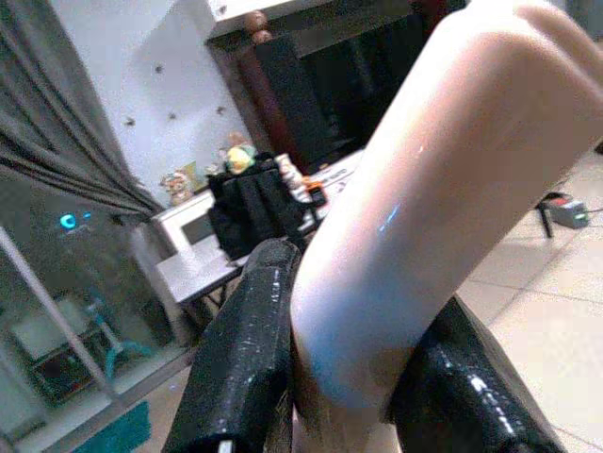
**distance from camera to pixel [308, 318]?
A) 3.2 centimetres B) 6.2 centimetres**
B

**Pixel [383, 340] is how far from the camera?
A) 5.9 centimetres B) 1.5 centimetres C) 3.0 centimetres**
A

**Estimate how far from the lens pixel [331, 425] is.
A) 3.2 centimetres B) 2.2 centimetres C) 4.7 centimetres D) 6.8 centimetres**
D

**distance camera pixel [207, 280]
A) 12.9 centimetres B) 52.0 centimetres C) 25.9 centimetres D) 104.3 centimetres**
D

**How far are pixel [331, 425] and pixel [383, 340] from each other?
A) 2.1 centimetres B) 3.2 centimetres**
A

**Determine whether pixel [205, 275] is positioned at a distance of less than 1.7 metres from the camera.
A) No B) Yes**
B

